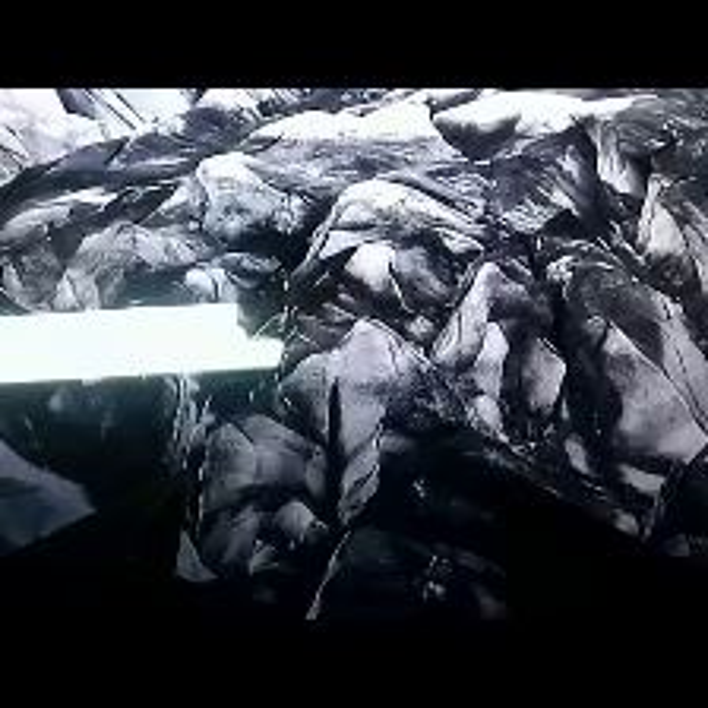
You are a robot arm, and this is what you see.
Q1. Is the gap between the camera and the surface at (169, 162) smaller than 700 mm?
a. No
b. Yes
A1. b.

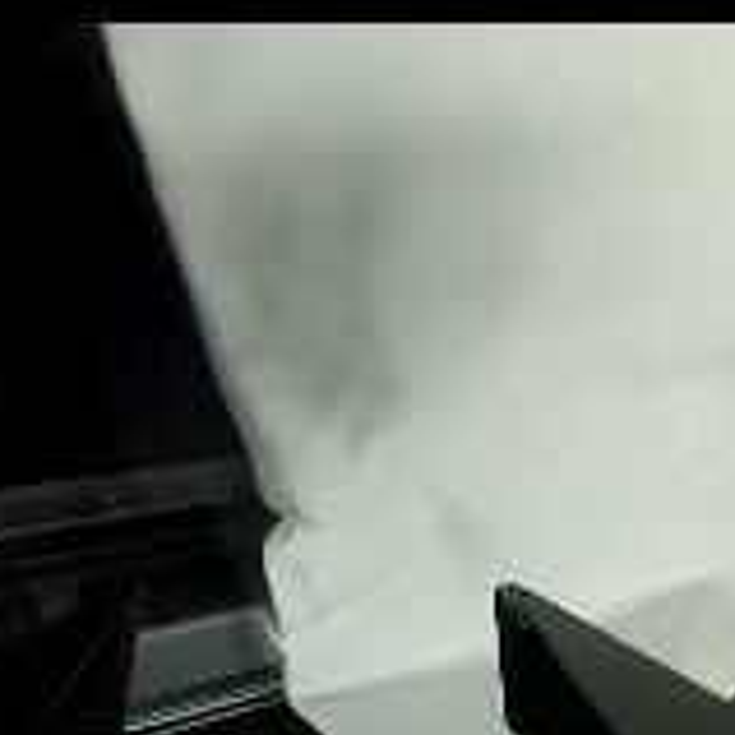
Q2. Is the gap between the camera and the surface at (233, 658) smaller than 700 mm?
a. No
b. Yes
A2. b.

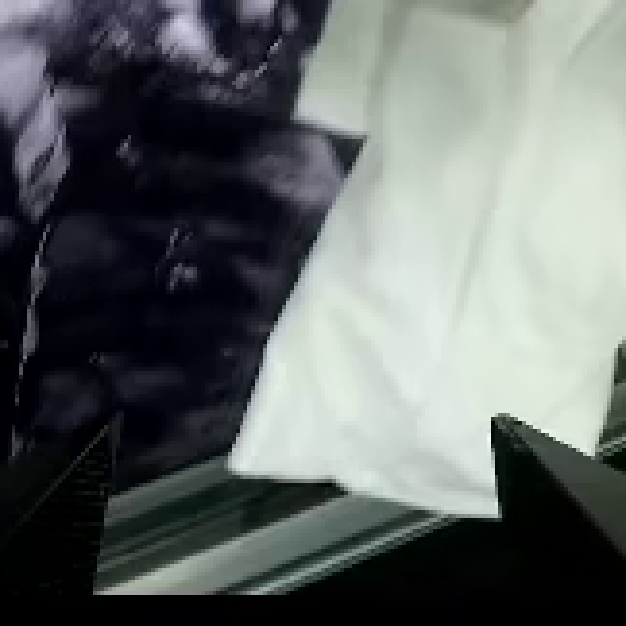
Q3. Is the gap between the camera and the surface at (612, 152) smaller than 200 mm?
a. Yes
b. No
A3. b.

